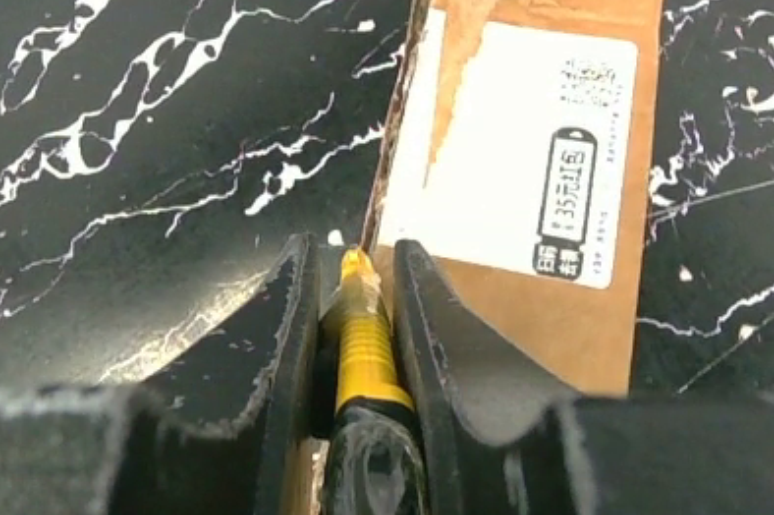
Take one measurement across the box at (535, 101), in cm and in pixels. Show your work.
True size ≈ 7.3 cm
Edges: (398, 86), (652, 115)
Size in the image = √((652 − 398)² + (115 − 86)²) = 256 px
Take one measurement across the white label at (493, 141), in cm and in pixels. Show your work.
True size ≈ 6.1 cm
Edges: (408, 125), (624, 167)
Size in the image = √((624 − 408)² + (167 − 125)²) = 220 px
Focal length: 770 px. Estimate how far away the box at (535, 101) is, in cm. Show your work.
Distance from the camera = focal length × true size ÷ size in the image = 770 × 7.3 ÷ 256 = 22.0 cm
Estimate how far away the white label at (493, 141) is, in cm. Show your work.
Distance from the camera = focal length × true size ÷ size in the image = 770 × 6.1 ÷ 220 = 21.4 cm
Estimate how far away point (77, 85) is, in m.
0.321
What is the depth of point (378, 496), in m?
0.080
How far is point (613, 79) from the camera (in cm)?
22.4
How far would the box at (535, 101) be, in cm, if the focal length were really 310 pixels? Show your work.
Distance from the camera = focal length × true size ÷ size in the image = 310 × 7.3 ÷ 256 = 8.8 cm
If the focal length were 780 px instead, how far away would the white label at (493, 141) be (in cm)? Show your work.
Distance from the camera = focal length × true size ÷ size in the image = 780 × 6.1 ÷ 220 = 21.6 cm
